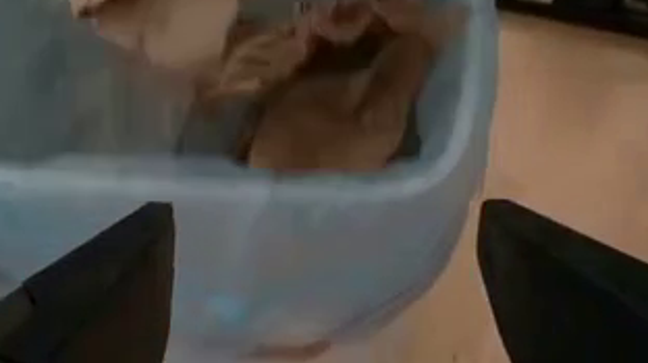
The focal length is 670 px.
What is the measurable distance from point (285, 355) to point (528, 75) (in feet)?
1.450

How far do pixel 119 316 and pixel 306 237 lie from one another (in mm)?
132

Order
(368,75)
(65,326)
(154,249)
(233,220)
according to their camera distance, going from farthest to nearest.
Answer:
(368,75), (233,220), (154,249), (65,326)

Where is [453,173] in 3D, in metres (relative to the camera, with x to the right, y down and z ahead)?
(0.039, -0.003, 0.208)

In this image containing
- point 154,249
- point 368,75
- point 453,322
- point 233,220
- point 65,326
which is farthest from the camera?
point 453,322

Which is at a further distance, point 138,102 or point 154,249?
point 138,102

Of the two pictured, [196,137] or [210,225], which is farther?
[196,137]

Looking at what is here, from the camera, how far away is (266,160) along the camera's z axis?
302 millimetres

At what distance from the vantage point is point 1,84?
292mm

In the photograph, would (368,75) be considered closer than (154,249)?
No

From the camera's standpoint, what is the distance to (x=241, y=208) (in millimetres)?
201

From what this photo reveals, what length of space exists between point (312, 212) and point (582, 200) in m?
0.384

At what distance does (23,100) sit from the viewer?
1.003ft

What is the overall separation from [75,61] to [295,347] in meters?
0.190

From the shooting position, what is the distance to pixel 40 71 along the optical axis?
1.040ft

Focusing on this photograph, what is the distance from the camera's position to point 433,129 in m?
0.241

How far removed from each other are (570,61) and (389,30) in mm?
384

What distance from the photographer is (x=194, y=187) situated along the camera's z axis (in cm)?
20.1

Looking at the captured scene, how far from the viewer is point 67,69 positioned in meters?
0.331

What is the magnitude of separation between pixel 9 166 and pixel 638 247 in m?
0.444

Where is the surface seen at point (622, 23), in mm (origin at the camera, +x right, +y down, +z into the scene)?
(272, -146, 624)

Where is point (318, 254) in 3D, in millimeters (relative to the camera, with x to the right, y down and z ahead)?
(-2, 22, 213)

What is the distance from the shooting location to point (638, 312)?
7.3 cm
